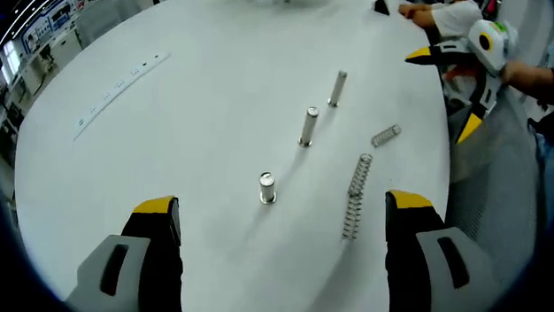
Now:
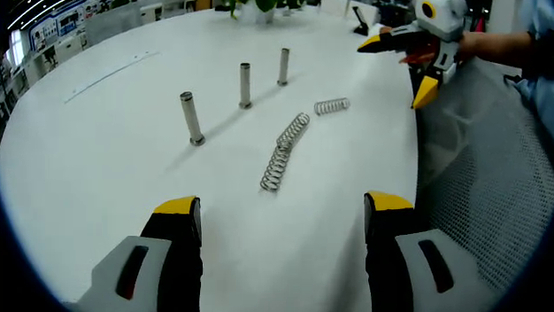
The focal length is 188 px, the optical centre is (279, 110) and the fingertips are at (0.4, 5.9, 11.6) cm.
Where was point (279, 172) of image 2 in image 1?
[355, 220]
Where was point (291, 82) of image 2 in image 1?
[340, 101]
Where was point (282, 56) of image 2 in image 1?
[337, 79]
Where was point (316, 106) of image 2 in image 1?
[373, 140]
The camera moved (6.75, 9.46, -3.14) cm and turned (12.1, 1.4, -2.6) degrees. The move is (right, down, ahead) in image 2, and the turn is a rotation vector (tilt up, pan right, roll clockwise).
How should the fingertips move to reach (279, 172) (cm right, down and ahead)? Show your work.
In image 1: (355, 220)
Lens distortion: too large to triangulate
Estimated depth: about 16.8 cm
Right of the camera: about 0.0 cm
Down from the camera: about 5.7 cm
From the fingertips = (right, down, depth) - fingertips = (0.0, 5.7, 16.8) - (0.4, 5.9, 11.6) = (-0.4, -0.2, 5.2) cm
If I closed now, would that point be between the fingertips? no
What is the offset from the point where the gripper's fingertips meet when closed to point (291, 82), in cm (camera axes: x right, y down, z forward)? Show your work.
In image 1: (340, 101)
Lens distortion: small
Corrected for the turn = (340, 101) rotated by (-12.1, -1.4, 2.6) degrees = (335, 144)
Shift in y = 144 - 82 = 62 px
Pixels from centre = 144 - 110 = 34 px
Depth = (focal length * move down - pixels from centre * move ahead) / shift = (188 * 9.46 - 34 * (-3.14)) / 62 = (1778.48 - (-106.76)) / 62 = 1885.24 / 62 = 30.4 cm
Right of the camera = (x - centre x) * depth / focal length = (291 - 279) * 30.4 / 188 = 1.9 cm
Down from the camera = (y - centre y) * depth / focal length = (82 - 110) * 30.4 / 188 = -4.5 cm
From the fingertips = (right, down, depth) - fingertips = (1.9, -4.5, 30.4) - (0.4, 5.9, 11.6) = (1.5, -10.4, 18.8) cm
If I closed now, would that point be between the fingertips? no
